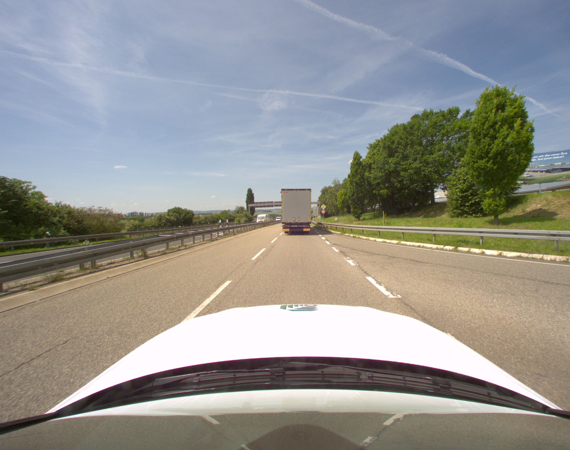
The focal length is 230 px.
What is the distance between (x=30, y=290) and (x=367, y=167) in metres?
36.5

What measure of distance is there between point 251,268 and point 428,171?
885 inches

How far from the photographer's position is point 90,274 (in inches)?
241

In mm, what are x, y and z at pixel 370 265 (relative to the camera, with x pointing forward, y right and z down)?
(7216, 2735, 1272)

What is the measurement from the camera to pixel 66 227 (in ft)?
72.0

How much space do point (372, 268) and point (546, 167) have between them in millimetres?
28157

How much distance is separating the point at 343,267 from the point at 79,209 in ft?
94.8

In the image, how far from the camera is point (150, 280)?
6.08 m

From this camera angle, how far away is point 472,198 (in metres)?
17.7

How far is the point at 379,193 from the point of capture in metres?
30.1

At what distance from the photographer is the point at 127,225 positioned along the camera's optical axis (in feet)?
150

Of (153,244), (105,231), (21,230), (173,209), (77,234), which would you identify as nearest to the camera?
(153,244)

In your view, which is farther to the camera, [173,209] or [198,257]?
[173,209]

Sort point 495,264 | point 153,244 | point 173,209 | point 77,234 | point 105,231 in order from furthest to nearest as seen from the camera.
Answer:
point 173,209 → point 105,231 → point 77,234 → point 153,244 → point 495,264

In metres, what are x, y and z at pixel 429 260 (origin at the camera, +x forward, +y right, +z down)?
(7.63, 4.95, 1.18)

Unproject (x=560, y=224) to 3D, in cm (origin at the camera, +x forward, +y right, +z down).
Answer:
(1064, 1354, -1)

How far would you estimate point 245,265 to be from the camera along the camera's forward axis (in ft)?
24.7

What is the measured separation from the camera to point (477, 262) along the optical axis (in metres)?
6.89

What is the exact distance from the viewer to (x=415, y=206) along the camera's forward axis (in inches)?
1146

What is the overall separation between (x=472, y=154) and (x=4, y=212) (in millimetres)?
32094

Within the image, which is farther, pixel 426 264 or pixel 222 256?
pixel 222 256

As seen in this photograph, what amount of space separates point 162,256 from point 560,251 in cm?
1381

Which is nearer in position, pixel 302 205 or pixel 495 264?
pixel 495 264
